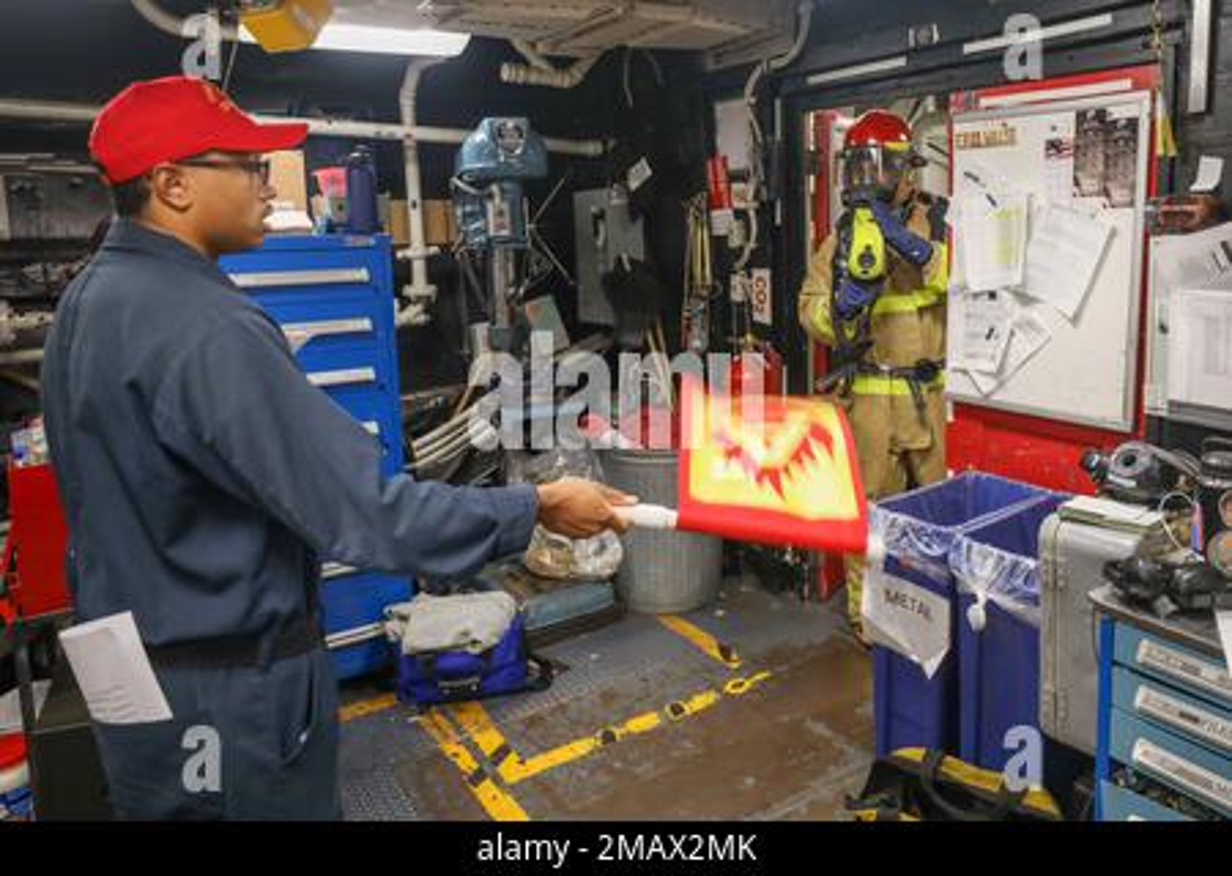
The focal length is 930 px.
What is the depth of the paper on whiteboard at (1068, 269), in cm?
307.0
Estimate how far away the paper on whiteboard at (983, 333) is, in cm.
335.9
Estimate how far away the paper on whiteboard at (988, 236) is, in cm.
325.6
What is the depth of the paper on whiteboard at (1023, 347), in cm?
323.2
